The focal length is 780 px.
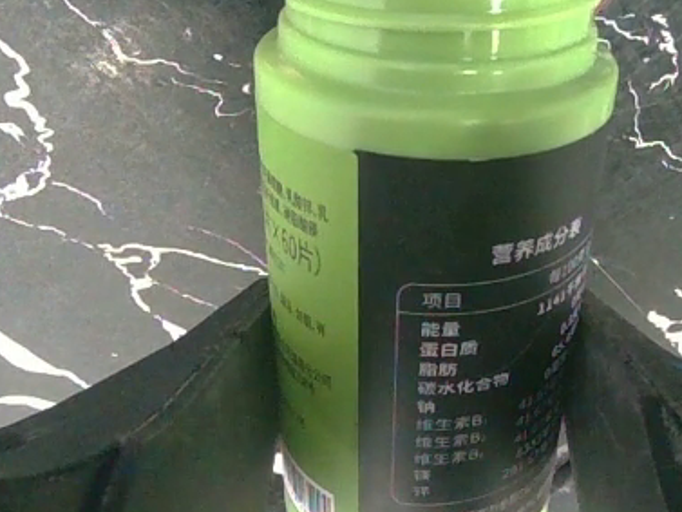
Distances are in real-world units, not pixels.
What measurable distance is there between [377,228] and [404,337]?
16mm

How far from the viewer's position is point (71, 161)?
0.575 ft

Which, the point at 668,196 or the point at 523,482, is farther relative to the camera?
the point at 668,196

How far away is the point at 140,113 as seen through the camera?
0.168 m

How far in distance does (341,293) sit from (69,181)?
0.324ft

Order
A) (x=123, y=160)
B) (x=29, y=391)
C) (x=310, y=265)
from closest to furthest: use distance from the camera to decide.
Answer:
(x=310, y=265)
(x=123, y=160)
(x=29, y=391)

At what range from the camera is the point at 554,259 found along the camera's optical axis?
101 millimetres

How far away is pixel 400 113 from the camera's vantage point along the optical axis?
0.087 metres

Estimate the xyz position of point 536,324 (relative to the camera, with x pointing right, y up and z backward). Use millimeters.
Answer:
(27, -9, -105)

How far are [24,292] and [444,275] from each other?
138 mm

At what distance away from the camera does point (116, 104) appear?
16.6 centimetres

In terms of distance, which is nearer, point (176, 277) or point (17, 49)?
point (17, 49)

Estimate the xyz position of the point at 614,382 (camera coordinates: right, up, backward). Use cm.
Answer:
(3.6, -1.7, -10.0)

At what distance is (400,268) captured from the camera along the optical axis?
0.319ft

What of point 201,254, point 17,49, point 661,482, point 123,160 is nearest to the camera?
point 661,482

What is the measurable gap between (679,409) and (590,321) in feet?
0.117

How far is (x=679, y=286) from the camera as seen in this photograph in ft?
0.748

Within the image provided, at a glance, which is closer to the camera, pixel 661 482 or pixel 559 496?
pixel 661 482

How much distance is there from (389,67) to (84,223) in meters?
0.120

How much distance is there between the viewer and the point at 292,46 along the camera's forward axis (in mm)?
95

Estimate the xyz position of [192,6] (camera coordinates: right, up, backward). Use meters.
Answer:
(-0.028, 0.048, -0.151)

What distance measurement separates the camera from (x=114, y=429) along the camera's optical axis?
0.083 meters

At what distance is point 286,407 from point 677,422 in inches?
2.48
